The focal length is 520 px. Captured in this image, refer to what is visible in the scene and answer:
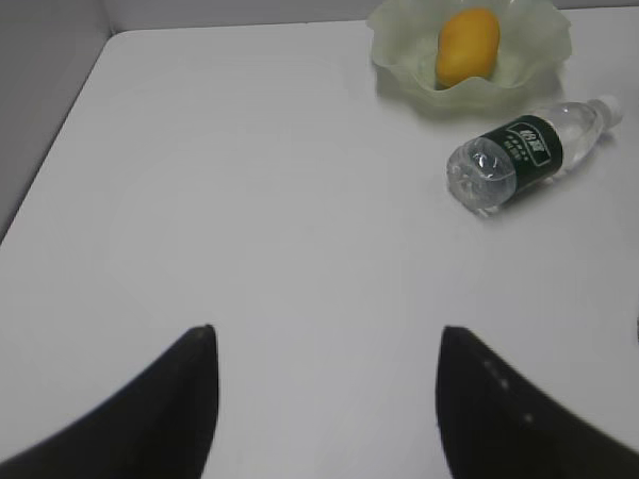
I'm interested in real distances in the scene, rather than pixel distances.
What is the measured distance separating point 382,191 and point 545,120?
14.5 cm

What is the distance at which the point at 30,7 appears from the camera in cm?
50.7

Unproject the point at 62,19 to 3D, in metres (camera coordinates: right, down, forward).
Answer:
(-0.279, -0.239, 0.565)

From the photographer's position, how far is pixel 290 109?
56.0cm

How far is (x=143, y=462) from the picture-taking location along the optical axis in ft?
0.251

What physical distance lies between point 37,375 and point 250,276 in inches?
6.47

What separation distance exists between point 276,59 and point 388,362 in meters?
0.410

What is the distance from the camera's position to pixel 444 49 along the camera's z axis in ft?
1.789

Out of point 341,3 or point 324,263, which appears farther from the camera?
point 341,3

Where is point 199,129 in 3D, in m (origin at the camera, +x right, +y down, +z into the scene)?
(-0.125, -0.115, 0.545)

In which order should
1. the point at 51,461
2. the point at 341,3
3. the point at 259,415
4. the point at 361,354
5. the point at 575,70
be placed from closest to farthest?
the point at 51,461 < the point at 259,415 < the point at 361,354 < the point at 575,70 < the point at 341,3

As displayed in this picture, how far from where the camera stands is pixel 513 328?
1.241ft

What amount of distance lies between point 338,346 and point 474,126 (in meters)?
0.280

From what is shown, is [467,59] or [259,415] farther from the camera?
[467,59]

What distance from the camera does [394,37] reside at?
586 millimetres

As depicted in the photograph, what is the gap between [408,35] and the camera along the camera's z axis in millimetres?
605

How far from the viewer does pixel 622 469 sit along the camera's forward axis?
6.8cm

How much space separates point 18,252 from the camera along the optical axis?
1.463 ft

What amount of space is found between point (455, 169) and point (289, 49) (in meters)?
0.303

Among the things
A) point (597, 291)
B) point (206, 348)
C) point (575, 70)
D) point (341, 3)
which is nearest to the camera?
point (206, 348)

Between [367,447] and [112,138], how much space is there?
1.302ft

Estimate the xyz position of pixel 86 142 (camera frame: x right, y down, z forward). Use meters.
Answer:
(-0.240, -0.101, 0.539)

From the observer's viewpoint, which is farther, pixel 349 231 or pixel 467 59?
pixel 467 59
